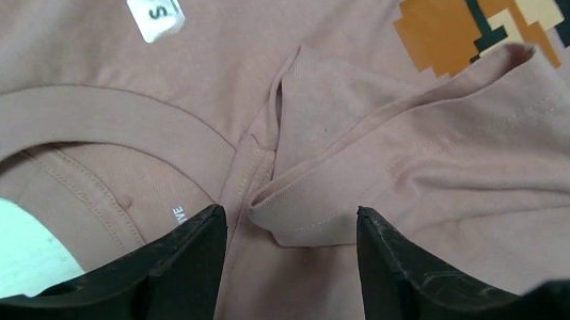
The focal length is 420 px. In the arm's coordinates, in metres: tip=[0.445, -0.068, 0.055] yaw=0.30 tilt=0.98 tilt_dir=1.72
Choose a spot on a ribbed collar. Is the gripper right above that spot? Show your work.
Ribbed collar: pixel (90, 112)
Going straight down, the gripper lands at: (280, 214)
Error right in the picture ≈ -0.076 m
Error up in the picture ≈ 0.040 m
Picture right, in the arm's axes = (cos(yaw), sin(yaw)) = (cos(0.30), sin(0.30)) = (0.955, 0.296)
Picture up, in the arm's axes = (-sin(yaw), cos(yaw)) = (-0.296, 0.955)
Move = error right × picture right + error up × picture up = -0.076 × (0.955, 0.296) + 0.040 × (-0.296, 0.955) = (-0.084, 0.016) m
New position = tip + move = (0.445, -0.068) + (-0.084, 0.016) = (0.361, -0.052) m
Length of the move = √((-0.084)² + 0.016²) = 0.086 m
Lined up (within 0.02 m)? 0.086 ≥ 0.02, so no
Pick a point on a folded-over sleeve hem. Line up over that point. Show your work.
Folded-over sleeve hem: pixel (398, 165)
Going straight down, the gripper lands at: (280, 214)
Error right in the picture ≈ 0.056 m
Error up in the picture ≈ 0.021 m
Picture right, in the arm's axes = (cos(yaw), sin(yaw)) = (cos(0.30), sin(0.30)) = (0.955, 0.296)
Picture up, in the arm's axes = (-sin(yaw), cos(yaw)) = (-0.296, 0.955)
Move = error right × picture right + error up × picture up = 0.056 × (0.955, 0.296) + 0.021 × (-0.296, 0.955) = (0.047, 0.037) m
New position = tip + move = (0.445, -0.068) + (0.047, 0.037) = (0.492, -0.031) m
Length of the move = √(0.047² + 0.037²) = 0.060 m
Lined up to begin with (within 0.02 m)? 0.060 ≥ 0.02, so no
